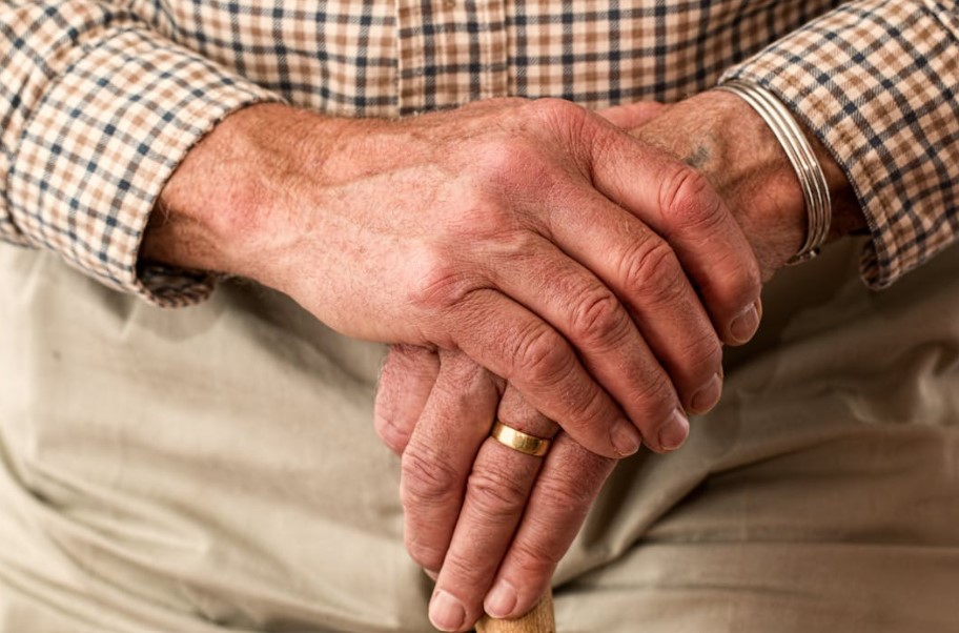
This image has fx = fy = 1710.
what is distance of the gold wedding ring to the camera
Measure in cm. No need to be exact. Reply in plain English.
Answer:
Depth: 59 cm.
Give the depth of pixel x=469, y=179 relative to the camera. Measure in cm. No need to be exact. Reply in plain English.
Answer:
Depth: 58 cm.
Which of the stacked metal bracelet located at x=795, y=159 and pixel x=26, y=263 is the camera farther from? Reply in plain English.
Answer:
Looks like pixel x=26, y=263.
